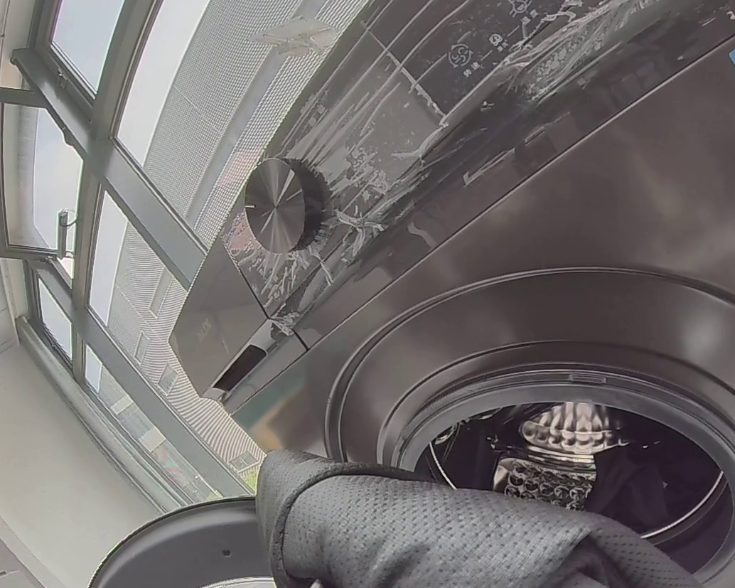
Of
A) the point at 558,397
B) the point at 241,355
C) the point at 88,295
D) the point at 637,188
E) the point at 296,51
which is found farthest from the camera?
the point at 88,295

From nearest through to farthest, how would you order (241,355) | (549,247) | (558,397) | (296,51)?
(549,247) < (558,397) < (241,355) < (296,51)

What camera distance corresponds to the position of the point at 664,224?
144 mm

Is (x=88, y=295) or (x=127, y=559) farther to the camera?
(x=88, y=295)

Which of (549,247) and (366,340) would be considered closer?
(549,247)

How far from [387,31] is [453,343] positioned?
0.18 m

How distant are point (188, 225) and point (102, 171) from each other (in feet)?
1.55

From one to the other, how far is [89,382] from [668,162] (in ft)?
14.16

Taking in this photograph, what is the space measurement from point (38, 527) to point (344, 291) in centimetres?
390.0

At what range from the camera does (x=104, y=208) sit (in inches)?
67.84

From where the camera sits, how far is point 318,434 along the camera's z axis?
1.140 feet

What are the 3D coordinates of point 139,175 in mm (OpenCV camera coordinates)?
(-978, -553, 1458)

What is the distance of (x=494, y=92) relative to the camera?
15.1 cm

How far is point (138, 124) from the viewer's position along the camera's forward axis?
1387 millimetres

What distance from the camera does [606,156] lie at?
0.15 metres

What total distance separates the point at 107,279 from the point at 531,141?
2550 mm

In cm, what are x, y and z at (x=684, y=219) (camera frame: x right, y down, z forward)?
(14.2, -4.0, 13.9)

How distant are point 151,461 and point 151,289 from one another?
2.32m

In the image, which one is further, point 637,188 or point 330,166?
point 330,166

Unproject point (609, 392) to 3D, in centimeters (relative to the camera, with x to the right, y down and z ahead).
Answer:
(14.4, 5.3, 19.0)

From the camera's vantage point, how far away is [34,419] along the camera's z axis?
8.589 feet

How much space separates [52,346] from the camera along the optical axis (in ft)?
10.04

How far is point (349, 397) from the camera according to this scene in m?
0.30
